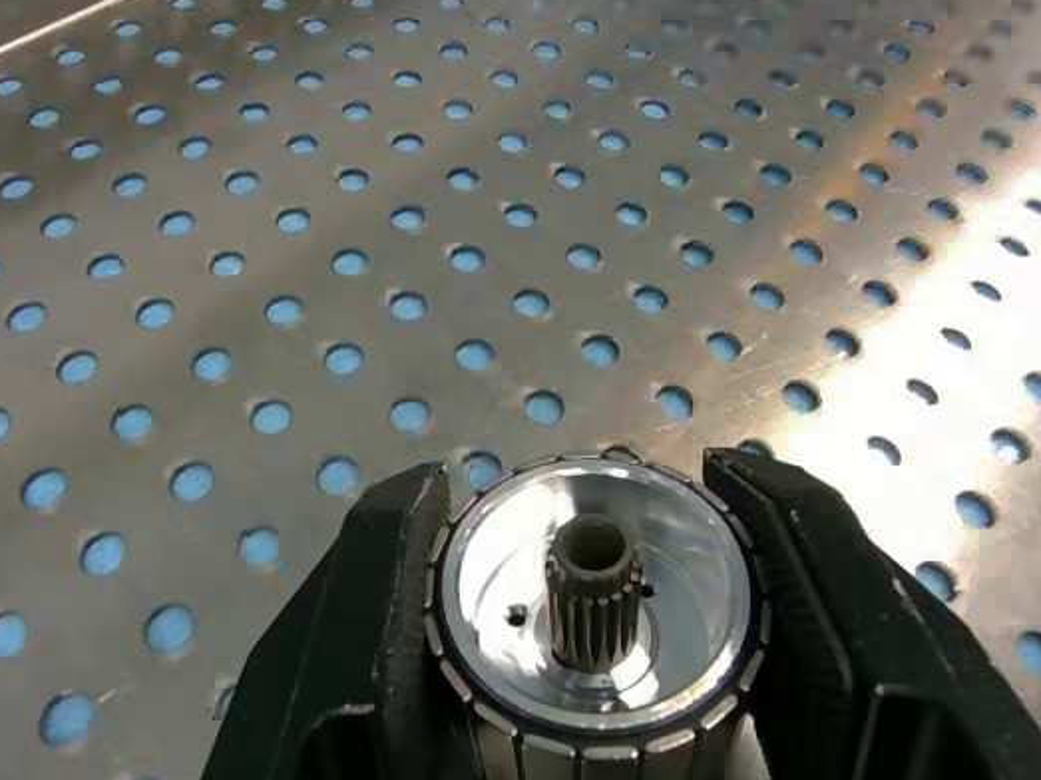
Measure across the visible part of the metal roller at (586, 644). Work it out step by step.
True span ≈ 3.4 cm
Edges: (453, 692), (757, 584)
Apparent span = sqrt((757 - 453)^2 + (692 - 584)^2) = 323 px
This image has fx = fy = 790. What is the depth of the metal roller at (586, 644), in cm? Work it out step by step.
Depth = focal length * true span / apparent span = 790 * 3.4 / 323 = 8.3 cm
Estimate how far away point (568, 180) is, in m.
0.180
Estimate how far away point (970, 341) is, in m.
0.157
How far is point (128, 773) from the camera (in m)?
0.107
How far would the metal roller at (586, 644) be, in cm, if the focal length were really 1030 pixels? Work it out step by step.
Depth = focal length * true span / apparent span = 1030 * 3.4 / 323 = 10.8 cm
